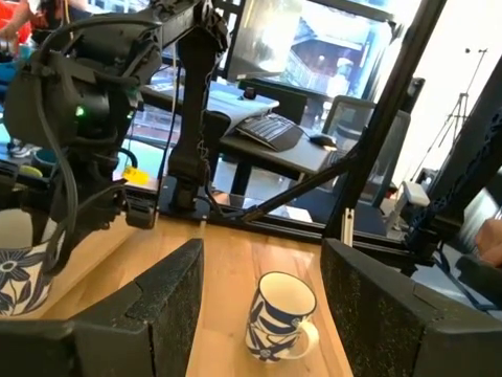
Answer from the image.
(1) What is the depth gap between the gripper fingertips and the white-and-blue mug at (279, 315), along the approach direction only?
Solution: 10 inches in the pointing direction.
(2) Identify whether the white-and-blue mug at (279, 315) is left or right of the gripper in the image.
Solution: My answer: right.
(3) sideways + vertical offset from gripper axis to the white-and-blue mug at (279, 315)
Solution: Move 2 inches to the right and 10 inches down.
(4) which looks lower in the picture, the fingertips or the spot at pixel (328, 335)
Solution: In the picture, the spot at pixel (328, 335) appears lower than the fingertips.
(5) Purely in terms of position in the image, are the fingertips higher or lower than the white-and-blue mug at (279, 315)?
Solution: The fingertips are higher in the image.
